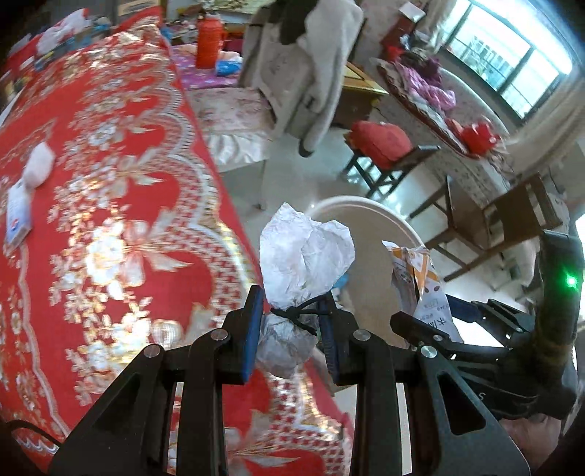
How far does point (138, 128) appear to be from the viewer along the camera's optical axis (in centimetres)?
23.6

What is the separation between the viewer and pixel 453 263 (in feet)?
4.313

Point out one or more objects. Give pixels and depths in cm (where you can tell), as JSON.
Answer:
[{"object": "white block", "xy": [38, 167]}, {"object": "table", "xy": [121, 205], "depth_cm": 18.7}, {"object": "small box", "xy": [17, 216]}, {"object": "crumpled white paper", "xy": [304, 256], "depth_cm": 11.9}]

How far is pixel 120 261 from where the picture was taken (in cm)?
16.6

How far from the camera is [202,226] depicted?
7.98 inches

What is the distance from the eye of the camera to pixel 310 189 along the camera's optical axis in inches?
49.12

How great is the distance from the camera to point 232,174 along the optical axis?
115.3 cm

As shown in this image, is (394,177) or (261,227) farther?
(394,177)

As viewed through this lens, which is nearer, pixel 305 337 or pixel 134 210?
pixel 305 337

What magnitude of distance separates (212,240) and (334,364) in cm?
16.3

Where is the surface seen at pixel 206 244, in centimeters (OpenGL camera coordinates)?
(-7.6, -0.4, -19.7)

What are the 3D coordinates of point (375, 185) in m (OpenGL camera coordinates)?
(0.512, 0.317, -1.246)

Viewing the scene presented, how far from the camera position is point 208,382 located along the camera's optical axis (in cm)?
5.3

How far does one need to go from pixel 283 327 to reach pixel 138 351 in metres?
0.138

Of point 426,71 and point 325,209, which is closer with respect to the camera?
point 325,209

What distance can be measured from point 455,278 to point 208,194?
1.674 m

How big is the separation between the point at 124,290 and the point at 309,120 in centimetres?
67.5

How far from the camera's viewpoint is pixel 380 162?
109.3cm
